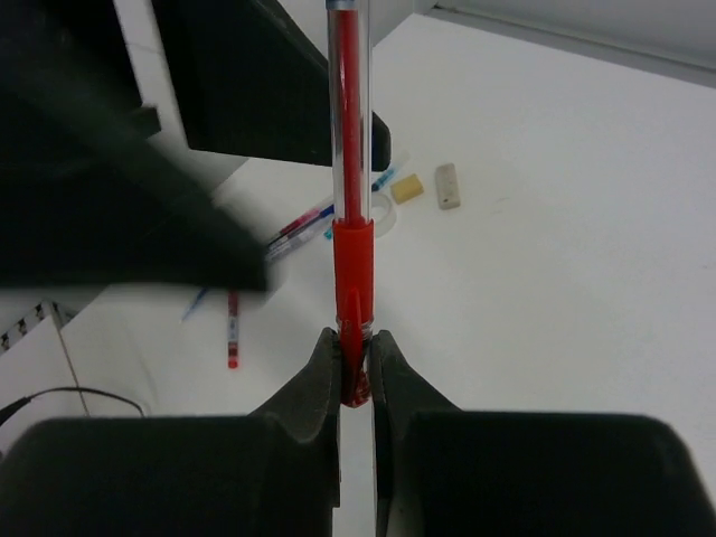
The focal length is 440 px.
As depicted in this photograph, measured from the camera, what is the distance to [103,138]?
3.13 inches

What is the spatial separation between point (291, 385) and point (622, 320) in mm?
338

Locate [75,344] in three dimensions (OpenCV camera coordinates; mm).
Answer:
(-370, 93, 559)

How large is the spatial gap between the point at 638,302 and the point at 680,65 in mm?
306

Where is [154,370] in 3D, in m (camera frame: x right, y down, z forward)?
(-0.234, 0.111, 0.491)

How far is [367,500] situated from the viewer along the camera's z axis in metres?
0.347

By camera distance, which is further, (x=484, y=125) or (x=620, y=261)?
(x=484, y=125)

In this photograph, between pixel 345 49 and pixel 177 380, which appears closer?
pixel 345 49

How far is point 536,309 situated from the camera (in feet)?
1.241

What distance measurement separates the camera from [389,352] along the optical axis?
0.388 ft

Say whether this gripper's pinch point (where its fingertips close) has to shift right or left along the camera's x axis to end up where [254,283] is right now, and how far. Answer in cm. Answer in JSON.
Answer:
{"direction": "left", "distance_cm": 2.0}

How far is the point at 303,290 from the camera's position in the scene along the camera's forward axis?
476 millimetres

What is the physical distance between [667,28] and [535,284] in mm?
357

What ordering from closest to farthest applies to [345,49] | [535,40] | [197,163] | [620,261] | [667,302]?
[345,49], [667,302], [620,261], [535,40], [197,163]

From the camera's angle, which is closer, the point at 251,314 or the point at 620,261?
the point at 620,261

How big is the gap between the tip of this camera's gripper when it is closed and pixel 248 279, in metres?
0.068

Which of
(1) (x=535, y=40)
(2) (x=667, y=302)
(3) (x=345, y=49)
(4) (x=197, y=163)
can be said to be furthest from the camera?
(4) (x=197, y=163)

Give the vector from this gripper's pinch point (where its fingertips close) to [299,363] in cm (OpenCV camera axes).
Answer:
(-6.1, 6.7, 28.4)

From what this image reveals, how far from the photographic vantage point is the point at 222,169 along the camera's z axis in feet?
2.304

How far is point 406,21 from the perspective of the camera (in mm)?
675

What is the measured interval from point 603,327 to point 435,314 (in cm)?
13.9

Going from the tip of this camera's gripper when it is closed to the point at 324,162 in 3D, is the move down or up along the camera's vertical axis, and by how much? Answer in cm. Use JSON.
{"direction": "up", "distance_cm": 5.7}

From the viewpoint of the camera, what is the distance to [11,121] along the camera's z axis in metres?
0.082

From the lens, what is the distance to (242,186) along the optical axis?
1.987 feet

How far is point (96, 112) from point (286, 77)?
0.195 ft

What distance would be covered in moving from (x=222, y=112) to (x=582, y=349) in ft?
1.063

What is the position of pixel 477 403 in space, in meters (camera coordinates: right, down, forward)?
(0.092, 0.107, 0.356)
